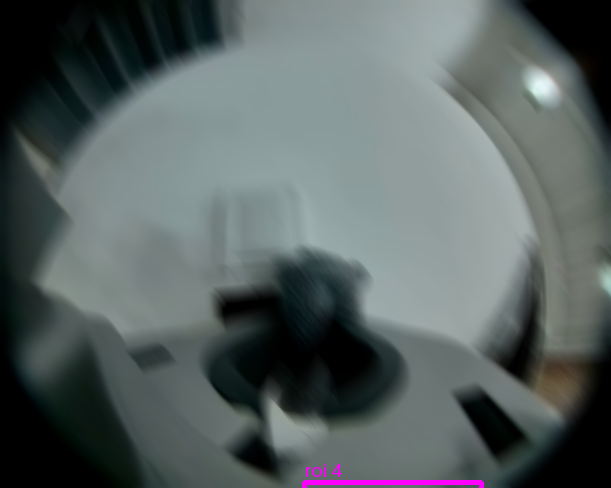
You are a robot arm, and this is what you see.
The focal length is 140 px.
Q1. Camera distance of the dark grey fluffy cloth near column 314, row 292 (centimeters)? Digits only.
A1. 8.3

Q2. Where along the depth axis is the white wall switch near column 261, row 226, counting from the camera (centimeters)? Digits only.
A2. 11.3

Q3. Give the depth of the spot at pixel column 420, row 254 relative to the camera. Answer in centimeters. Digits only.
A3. 12.7

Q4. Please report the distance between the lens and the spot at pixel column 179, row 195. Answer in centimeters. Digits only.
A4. 11.7

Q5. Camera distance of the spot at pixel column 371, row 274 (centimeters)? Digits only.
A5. 11.6

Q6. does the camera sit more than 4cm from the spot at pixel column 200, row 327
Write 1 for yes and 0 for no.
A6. 1

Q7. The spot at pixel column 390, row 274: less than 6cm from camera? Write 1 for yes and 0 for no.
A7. 0

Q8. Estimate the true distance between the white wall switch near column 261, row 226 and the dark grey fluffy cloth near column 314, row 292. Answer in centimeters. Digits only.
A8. 6.7

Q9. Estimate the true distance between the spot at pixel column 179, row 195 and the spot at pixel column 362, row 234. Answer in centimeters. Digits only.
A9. 18.7

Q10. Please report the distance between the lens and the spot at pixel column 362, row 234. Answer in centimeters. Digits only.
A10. 12.5

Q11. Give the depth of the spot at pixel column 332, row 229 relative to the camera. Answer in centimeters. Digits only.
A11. 12.3

